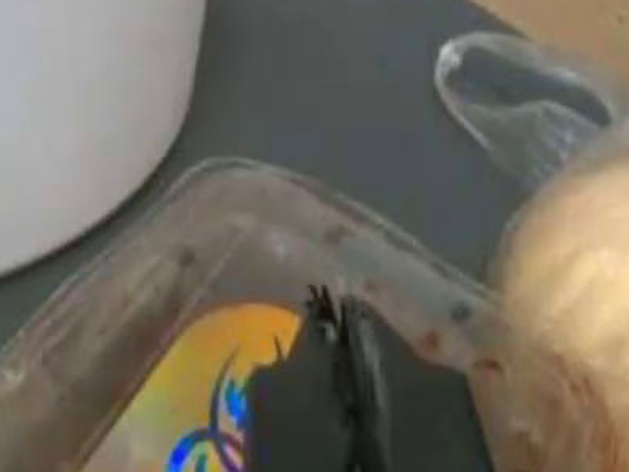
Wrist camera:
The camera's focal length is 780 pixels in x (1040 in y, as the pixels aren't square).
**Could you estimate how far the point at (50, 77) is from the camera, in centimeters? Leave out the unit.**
19.8

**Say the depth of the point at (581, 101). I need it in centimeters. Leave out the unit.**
31.1

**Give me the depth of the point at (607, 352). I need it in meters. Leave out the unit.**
0.166

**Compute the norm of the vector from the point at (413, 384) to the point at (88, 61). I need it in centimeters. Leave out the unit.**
12.5

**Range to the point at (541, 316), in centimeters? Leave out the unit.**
17.6

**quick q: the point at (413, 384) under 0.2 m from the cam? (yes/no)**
Yes

